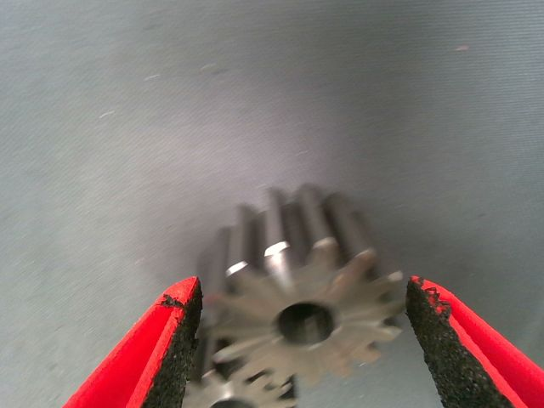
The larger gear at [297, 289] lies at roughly 7.2 cm from the camera.
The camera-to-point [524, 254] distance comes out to 11.2 cm.
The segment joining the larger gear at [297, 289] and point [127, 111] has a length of 6.3 cm.
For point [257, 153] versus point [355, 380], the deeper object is point [355, 380].
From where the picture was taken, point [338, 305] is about 7.6 cm away.
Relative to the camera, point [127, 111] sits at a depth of 8.5 cm.
